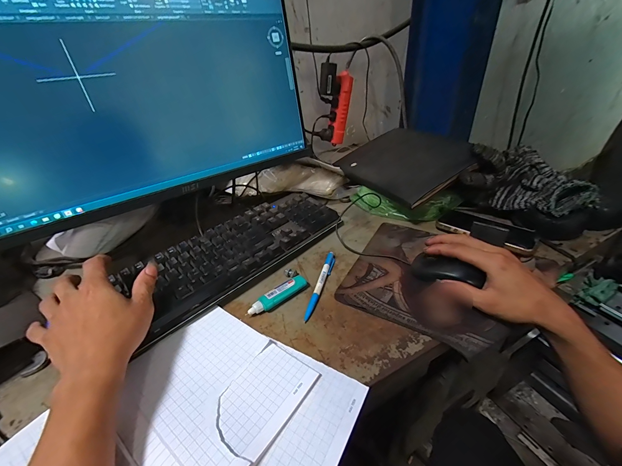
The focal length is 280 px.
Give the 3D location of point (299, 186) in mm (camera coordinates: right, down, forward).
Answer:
(-25, -102, 603)

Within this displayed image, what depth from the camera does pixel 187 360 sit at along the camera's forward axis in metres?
0.318

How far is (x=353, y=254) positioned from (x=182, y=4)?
1.454ft

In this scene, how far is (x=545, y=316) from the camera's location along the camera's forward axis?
321 millimetres

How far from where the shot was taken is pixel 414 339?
330mm

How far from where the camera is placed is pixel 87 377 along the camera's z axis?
0.777 feet

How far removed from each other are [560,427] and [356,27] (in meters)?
1.422

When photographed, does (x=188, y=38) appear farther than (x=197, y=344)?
Yes

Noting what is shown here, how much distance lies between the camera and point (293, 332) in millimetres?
348

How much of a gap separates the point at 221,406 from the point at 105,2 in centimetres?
49.2

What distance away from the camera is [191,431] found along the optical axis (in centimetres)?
25.2

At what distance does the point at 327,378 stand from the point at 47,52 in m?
0.494

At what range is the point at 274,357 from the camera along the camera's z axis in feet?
1.032

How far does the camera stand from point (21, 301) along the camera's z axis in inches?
15.18

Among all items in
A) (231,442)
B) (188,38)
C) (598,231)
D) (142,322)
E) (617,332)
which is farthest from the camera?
(617,332)

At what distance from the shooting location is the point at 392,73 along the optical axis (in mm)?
976

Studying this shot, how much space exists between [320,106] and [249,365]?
0.826m

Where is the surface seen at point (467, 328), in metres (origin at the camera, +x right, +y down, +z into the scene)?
(0.190, 0.116, 0.338)

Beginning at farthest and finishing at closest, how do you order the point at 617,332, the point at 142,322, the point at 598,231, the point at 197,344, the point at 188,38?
1. the point at 617,332
2. the point at 598,231
3. the point at 188,38
4. the point at 197,344
5. the point at 142,322

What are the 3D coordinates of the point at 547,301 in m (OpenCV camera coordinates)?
(0.276, 0.080, 0.325)

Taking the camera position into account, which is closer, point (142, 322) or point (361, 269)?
point (142, 322)

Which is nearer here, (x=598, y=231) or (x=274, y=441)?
(x=274, y=441)

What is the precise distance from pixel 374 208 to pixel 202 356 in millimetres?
412
